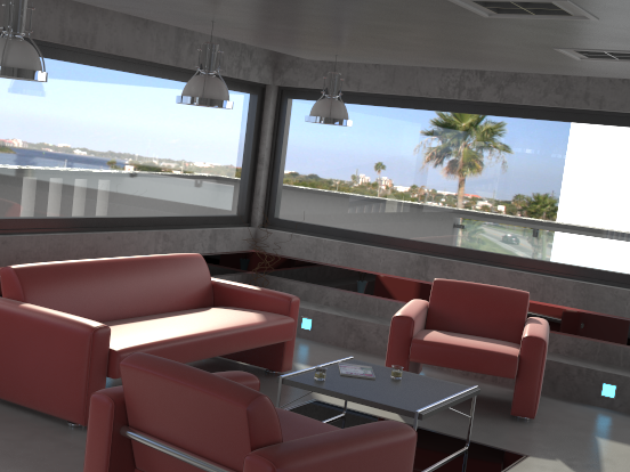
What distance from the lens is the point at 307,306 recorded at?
10.1m

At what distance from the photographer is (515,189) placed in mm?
9550

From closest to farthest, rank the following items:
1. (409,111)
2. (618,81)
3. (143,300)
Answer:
(143,300), (618,81), (409,111)

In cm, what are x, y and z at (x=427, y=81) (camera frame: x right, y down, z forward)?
(105, -146, 973)

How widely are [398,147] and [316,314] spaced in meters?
1.83

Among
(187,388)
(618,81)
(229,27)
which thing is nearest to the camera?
(187,388)

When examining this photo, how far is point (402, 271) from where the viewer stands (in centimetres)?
989

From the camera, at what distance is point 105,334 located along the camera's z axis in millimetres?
6130

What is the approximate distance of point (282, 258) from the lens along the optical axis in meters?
10.5

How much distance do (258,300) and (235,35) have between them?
2.15 metres

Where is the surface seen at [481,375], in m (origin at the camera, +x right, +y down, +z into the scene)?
(1.47, 1.25, 9.14)

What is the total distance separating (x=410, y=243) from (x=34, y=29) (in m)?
4.26

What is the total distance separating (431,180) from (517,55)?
3.06 meters

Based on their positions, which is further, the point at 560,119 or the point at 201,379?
the point at 560,119

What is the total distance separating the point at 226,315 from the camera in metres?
7.83

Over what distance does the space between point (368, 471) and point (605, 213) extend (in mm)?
5416

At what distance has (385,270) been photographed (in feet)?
32.7

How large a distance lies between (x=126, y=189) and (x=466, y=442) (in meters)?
3.77

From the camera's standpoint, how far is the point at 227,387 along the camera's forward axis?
4171mm

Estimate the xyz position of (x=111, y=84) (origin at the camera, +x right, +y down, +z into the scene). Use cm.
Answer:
(-173, -129, 852)

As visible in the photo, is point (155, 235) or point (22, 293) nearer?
point (22, 293)

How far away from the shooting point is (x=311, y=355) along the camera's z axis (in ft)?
30.3

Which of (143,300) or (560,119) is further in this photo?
(560,119)
